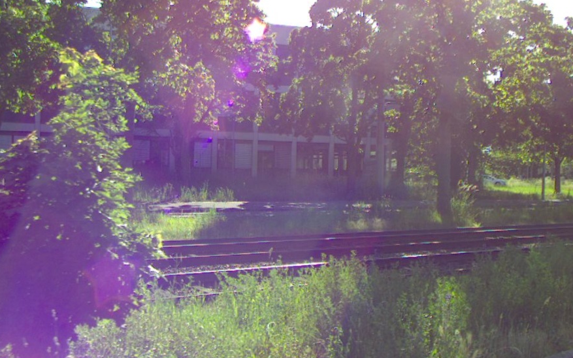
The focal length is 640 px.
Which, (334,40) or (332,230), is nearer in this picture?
(332,230)

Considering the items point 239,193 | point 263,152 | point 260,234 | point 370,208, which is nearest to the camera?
point 260,234

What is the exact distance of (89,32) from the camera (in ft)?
46.6

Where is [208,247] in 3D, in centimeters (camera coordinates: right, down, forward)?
(-166, 140, 1349)

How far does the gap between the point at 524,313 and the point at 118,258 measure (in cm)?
449

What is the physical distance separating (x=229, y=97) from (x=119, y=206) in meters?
29.7

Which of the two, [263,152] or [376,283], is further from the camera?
[263,152]

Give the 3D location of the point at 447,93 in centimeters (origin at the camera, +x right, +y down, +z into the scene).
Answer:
(521, -271, 2242)

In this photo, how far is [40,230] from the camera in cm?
340

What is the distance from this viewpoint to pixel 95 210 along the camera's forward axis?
342 cm

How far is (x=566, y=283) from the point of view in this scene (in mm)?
7404

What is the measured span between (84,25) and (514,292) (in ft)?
36.5

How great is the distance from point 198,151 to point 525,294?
47.1 m

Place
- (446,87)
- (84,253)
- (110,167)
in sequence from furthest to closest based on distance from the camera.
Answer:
(446,87) > (110,167) > (84,253)

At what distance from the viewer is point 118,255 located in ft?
11.7

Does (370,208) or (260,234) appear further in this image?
(370,208)

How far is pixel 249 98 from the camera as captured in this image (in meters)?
29.4

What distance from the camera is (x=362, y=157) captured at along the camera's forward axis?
56140 millimetres

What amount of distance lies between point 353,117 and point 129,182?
36.3 metres

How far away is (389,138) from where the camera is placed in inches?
1929

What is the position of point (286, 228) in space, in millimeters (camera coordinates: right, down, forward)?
(-56, 1208, 16604)

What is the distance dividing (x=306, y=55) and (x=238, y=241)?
2340 cm

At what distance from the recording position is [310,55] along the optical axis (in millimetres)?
36173
